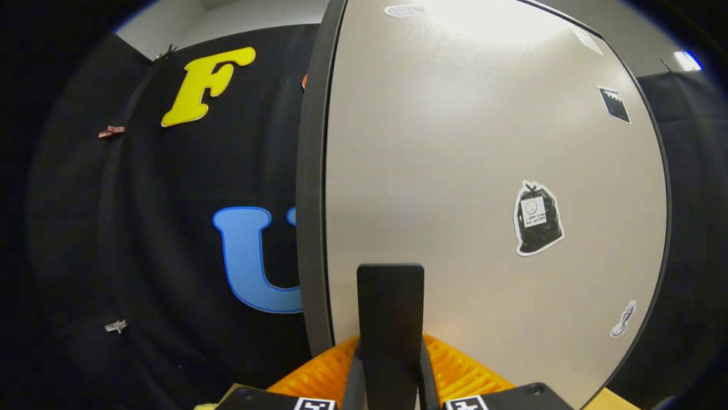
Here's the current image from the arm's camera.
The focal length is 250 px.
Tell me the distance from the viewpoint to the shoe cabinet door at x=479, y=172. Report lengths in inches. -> 5.8 in
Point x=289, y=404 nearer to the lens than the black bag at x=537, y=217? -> Yep
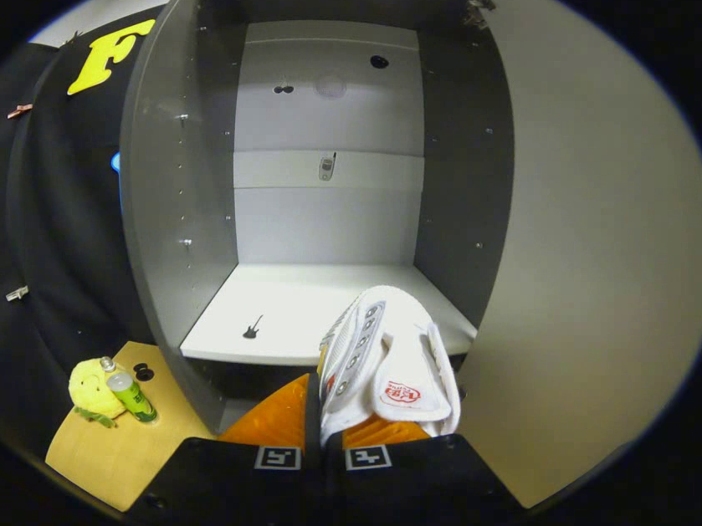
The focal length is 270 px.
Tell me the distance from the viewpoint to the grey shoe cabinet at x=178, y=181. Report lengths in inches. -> 9.1 in
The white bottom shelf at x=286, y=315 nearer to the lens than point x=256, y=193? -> Yep
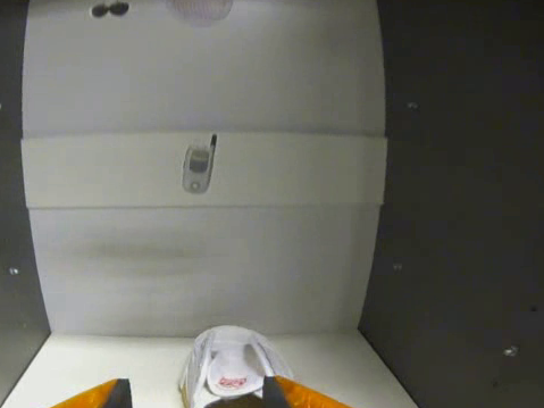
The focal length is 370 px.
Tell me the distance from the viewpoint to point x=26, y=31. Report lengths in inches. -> 10.3 in
